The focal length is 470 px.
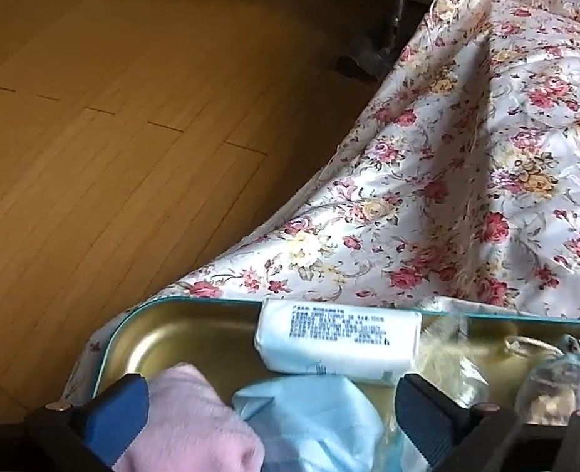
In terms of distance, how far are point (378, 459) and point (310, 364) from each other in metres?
0.05

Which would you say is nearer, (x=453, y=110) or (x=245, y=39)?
(x=453, y=110)

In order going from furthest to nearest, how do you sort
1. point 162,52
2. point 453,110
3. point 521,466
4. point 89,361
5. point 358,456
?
point 162,52
point 453,110
point 89,361
point 358,456
point 521,466

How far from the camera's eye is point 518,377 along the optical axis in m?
0.22

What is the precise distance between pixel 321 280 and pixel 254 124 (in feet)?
2.07

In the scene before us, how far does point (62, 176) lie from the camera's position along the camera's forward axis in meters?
0.85

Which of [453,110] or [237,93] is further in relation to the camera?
[237,93]

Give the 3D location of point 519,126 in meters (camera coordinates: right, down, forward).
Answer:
(0.194, -0.095, 0.356)

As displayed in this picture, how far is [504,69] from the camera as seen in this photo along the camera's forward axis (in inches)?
16.13

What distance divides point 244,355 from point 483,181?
22.5 centimetres

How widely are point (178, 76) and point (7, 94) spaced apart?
486mm

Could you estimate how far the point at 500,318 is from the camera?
22.0 centimetres

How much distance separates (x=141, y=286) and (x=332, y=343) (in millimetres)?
566

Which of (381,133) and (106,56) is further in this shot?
(106,56)

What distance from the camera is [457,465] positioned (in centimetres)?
7.1

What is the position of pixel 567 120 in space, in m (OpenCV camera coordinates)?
(0.249, -0.107, 0.358)

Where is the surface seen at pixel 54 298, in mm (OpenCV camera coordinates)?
(-385, 97, 693)

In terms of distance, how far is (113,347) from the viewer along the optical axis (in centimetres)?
22.9

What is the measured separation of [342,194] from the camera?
1.346ft

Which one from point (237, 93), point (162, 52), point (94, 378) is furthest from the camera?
point (162, 52)

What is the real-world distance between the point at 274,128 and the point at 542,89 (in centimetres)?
60.2

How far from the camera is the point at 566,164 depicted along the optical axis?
1.072 ft

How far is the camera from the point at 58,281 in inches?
28.00
